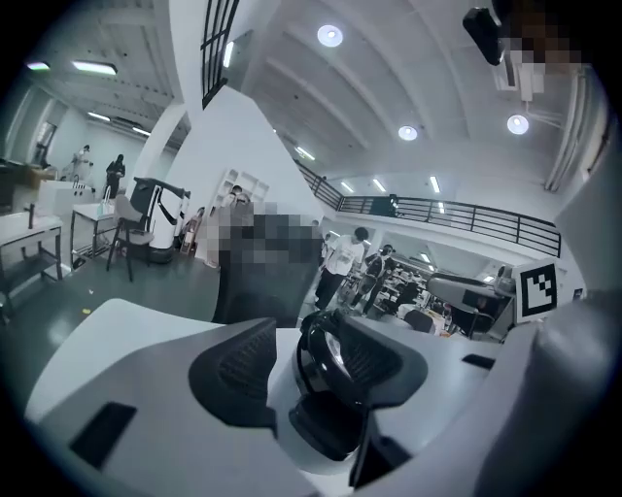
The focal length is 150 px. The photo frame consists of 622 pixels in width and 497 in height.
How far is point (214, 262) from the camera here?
2542mm

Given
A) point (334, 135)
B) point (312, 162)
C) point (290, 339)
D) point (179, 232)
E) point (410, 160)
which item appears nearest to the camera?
point (290, 339)

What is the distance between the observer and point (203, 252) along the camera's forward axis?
2.50 meters

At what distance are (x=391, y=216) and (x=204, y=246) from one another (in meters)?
5.42

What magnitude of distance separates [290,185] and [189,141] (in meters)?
2.54

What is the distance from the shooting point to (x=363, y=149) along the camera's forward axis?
5647mm

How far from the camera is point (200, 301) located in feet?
4.76

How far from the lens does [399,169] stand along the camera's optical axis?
4.84 m

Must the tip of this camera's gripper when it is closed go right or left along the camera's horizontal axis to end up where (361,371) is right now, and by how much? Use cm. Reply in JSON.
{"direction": "right", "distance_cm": 2.2}

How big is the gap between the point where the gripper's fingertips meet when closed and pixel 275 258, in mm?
636

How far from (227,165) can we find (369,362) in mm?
3597

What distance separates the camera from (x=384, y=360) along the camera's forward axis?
5.6 centimetres

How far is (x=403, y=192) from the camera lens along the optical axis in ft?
19.76

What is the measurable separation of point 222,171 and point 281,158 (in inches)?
56.08

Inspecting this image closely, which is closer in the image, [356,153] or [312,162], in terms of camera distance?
[356,153]

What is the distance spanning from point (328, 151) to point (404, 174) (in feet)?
12.00

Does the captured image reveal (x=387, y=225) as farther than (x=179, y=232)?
Yes

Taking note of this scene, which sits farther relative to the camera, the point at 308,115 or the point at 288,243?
the point at 308,115

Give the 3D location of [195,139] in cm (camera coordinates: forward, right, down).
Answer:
(225.5, -233.2, -219.5)

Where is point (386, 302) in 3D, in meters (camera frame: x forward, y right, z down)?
(3.625, 2.163, 1.611)

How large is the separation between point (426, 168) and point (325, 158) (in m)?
4.56

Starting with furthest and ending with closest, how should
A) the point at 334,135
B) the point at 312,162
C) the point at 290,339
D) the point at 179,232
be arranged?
the point at 312,162
the point at 334,135
the point at 179,232
the point at 290,339

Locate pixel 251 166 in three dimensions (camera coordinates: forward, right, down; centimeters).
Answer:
(295.5, -124.9, -172.7)

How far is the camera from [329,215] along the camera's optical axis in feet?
21.12

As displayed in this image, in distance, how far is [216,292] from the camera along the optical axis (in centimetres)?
177.2

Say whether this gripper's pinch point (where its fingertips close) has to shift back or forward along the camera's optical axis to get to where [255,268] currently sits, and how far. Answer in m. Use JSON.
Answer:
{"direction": "forward", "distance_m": 0.567}

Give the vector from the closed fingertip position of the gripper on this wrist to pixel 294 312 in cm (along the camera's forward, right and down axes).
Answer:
(66.4, -7.7, 32.5)
